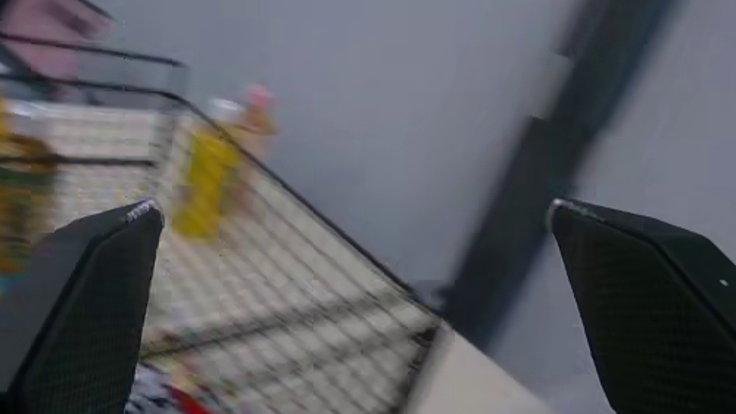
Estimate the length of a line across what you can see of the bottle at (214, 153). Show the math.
Real span: about 15.8 cm
Opposite edges: (195, 237), (226, 101)
Span in pixels = sqrt((226 - 195)^2 + (237 - 101)^2) = 139 px
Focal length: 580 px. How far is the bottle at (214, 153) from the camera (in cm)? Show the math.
Depth = focal length * real span / span in pixels = 580 * 15.8 / 139 = 65.9 cm
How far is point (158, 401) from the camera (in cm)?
28.4
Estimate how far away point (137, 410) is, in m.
0.271
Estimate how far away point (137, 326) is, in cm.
9.0
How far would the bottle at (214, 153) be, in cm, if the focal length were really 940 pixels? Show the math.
Depth = focal length * real span / span in pixels = 940 * 15.8 / 139 = 106.8 cm
